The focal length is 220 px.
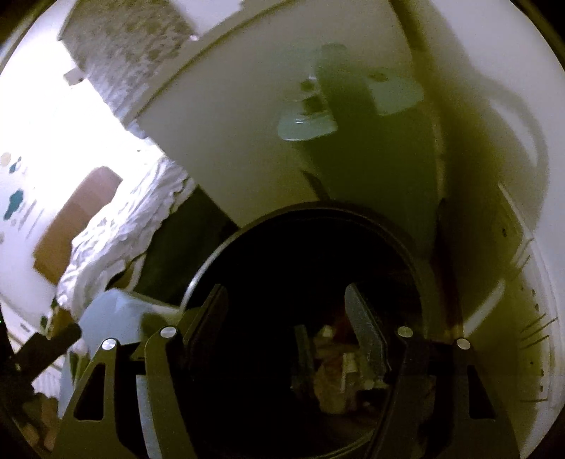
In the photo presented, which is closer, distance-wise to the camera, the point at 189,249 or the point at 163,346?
the point at 163,346

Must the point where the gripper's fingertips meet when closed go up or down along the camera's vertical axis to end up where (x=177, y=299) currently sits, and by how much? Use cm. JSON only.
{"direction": "down", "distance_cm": 17.0}

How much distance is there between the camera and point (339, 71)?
0.123 m

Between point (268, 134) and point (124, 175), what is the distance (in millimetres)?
2796

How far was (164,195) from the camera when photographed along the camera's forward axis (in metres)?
0.770

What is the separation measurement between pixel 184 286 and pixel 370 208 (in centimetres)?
64.3

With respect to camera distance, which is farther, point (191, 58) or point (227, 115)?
point (227, 115)

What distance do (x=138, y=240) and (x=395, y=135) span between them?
78.2cm

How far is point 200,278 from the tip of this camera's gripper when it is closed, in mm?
170

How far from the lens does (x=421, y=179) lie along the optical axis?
0.186 meters

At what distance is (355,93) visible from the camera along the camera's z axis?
0.427 feet

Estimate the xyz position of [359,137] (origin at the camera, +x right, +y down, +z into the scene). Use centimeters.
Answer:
(6.0, -7.9, 15.7)

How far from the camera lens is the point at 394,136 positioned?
0.151 m

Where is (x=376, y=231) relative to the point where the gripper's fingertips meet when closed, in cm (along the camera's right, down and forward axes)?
(8.1, -4.0, 5.6)

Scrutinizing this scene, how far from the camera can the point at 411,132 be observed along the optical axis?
148mm

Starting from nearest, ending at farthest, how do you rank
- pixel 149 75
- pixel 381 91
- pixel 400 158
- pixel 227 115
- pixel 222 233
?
1. pixel 381 91
2. pixel 400 158
3. pixel 227 115
4. pixel 222 233
5. pixel 149 75

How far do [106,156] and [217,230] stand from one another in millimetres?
2446

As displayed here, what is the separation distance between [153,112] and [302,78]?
322mm

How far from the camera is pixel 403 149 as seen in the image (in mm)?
160

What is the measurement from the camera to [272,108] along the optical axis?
1.119 ft

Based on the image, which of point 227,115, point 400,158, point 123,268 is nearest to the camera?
point 400,158

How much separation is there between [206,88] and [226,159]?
17.2 centimetres

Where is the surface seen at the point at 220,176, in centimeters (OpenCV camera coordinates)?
(-15.5, -14.2, 49.6)

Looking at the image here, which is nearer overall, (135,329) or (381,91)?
(381,91)

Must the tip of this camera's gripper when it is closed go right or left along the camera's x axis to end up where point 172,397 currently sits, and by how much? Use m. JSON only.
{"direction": "left", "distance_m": 0.034}

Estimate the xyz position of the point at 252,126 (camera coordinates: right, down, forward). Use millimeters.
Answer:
(-62, -207, 377)

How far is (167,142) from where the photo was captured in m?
0.423
